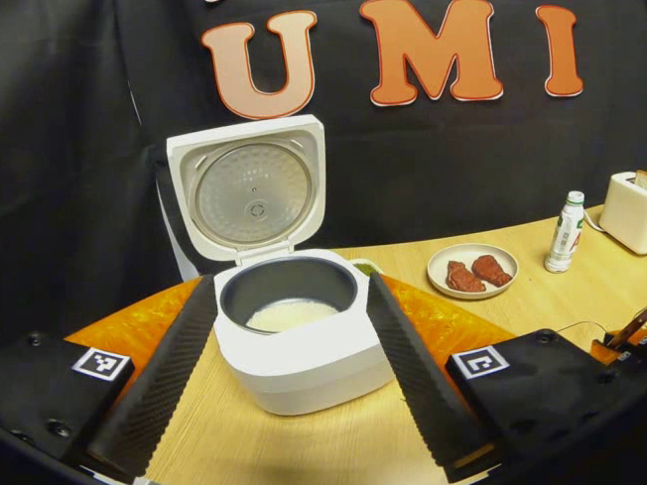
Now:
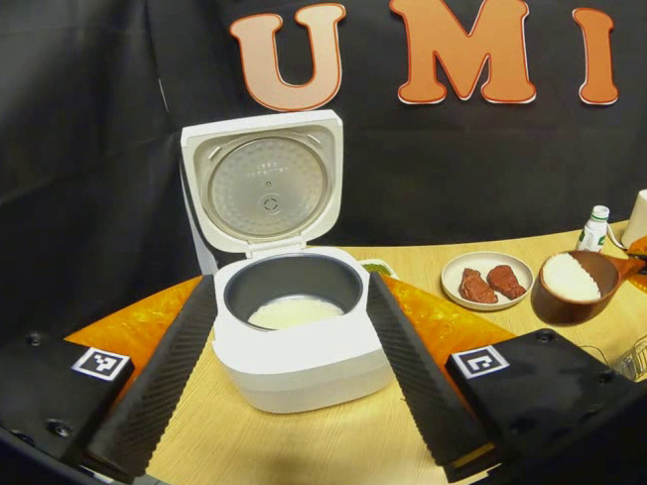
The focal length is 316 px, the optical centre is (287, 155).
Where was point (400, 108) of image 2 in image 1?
[373, 110]
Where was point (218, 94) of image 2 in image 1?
[191, 105]
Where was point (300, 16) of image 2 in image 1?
[272, 24]
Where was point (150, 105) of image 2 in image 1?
[124, 118]
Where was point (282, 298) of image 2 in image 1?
[277, 302]
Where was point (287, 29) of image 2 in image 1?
[259, 37]
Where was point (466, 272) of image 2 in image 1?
[451, 264]
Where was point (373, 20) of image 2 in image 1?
[344, 26]
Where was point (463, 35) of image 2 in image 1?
[431, 37]
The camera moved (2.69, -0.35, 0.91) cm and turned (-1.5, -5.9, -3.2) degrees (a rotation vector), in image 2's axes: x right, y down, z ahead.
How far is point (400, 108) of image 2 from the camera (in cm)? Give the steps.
Same point in image 1: (373, 110)
Lens distortion: too large to triangulate
Estimated depth ≈ 73.0 cm
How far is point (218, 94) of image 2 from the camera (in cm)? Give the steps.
Same point in image 1: (191, 105)
Lens distortion: too large to triangulate
Estimated depth ≈ 97.4 cm
